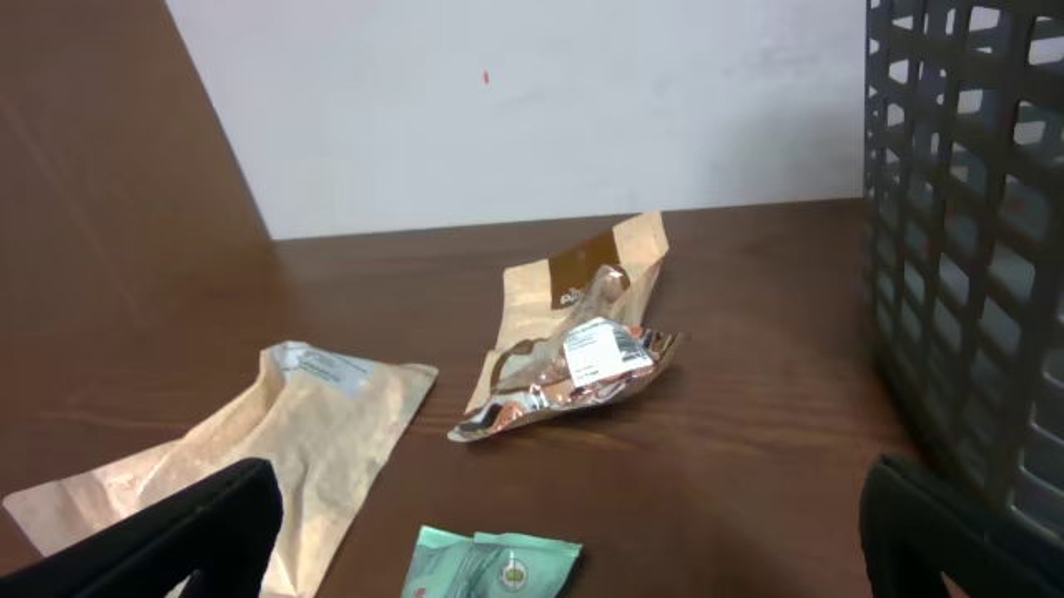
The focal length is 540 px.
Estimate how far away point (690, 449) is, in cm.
31.7
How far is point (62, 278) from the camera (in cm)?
49.0
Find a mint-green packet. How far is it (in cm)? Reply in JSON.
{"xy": [489, 565], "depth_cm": 23.2}
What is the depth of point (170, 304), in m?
0.595
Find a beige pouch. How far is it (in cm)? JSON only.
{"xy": [320, 417], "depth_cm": 34.9}
